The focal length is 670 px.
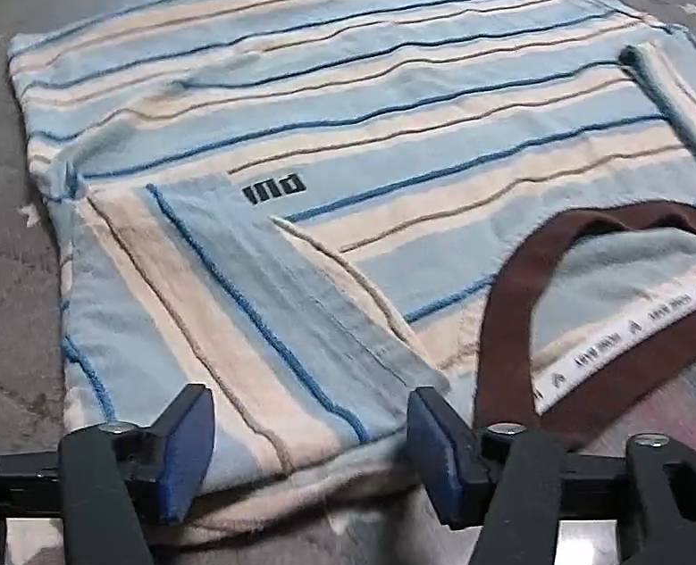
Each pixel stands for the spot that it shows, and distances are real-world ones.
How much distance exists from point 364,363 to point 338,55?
0.761ft

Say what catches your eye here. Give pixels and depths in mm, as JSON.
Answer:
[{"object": "striped shirt", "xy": [352, 149], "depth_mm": 293}]

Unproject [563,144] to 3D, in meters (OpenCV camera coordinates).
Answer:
(0.099, -0.062, 0.290)

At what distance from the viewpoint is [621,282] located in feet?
0.740

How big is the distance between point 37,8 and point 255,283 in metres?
0.419

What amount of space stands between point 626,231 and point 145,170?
0.204 m

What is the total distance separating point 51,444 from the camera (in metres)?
0.187

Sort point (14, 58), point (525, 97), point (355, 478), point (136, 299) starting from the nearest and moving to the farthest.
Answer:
point (355, 478) < point (136, 299) < point (525, 97) < point (14, 58)

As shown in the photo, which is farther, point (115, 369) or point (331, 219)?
point (331, 219)

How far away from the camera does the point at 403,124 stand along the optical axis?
1.014 ft

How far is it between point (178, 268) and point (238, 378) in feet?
0.179

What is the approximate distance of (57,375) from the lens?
20.8 centimetres

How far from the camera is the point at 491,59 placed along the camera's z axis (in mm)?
365

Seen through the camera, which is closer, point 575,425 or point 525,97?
point 575,425

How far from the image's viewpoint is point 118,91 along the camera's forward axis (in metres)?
0.338

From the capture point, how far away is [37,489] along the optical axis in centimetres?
8.6

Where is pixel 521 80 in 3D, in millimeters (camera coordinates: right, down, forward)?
(96, -109, 343)

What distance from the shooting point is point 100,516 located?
0.076 m
